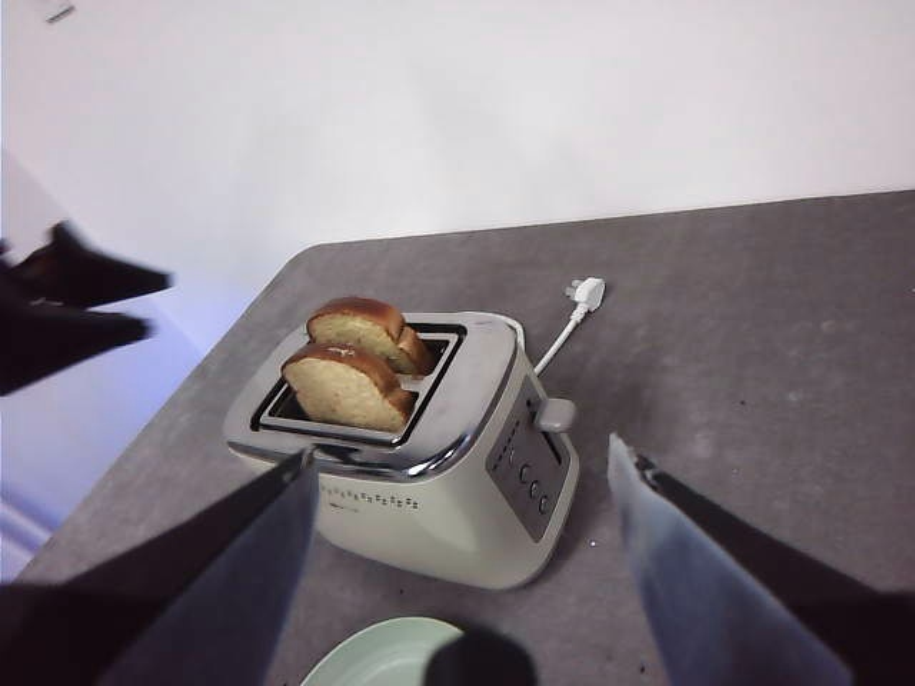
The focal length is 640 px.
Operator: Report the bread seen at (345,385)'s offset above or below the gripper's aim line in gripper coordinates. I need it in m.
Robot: 0.13 m down
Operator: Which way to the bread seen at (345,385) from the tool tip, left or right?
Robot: left
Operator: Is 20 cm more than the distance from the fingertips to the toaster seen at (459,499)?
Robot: nope
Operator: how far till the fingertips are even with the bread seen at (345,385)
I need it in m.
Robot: 0.31 m
